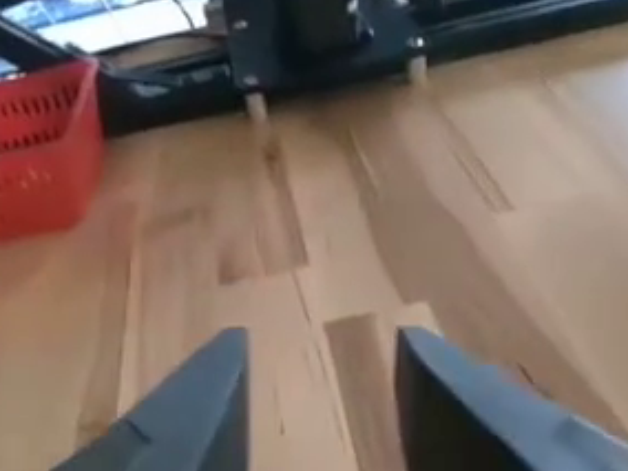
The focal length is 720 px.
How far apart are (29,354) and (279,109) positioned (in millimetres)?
227

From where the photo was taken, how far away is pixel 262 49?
0.485 m

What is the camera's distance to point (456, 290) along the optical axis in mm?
302

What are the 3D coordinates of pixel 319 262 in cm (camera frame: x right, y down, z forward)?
(0.2, 1.2, 33.1)

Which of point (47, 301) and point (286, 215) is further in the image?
point (286, 215)

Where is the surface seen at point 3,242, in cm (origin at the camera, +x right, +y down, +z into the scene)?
(-17.3, 0.4, 38.7)

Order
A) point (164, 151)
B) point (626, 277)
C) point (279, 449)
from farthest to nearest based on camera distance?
point (164, 151), point (626, 277), point (279, 449)

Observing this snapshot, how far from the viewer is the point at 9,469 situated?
259mm

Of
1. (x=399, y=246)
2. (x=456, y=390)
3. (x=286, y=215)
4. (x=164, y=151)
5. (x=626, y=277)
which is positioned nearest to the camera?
(x=456, y=390)

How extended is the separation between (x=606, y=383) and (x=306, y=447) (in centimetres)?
10.6

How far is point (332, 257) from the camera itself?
33.3 cm

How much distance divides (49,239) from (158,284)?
3.37 inches

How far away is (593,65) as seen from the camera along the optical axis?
441mm

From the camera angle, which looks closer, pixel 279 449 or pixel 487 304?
pixel 279 449

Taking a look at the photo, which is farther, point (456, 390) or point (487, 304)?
point (487, 304)

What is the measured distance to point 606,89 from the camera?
41.4 centimetres

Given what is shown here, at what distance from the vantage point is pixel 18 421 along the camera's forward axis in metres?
0.279

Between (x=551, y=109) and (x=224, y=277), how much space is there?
0.208 m

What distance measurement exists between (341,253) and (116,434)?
10.52 inches

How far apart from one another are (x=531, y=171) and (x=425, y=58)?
0.456ft

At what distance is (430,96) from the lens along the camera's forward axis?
0.442 m

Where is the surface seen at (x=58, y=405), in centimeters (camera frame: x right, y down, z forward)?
(-10.3, 6.9, 28.3)

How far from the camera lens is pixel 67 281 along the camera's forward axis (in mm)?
350
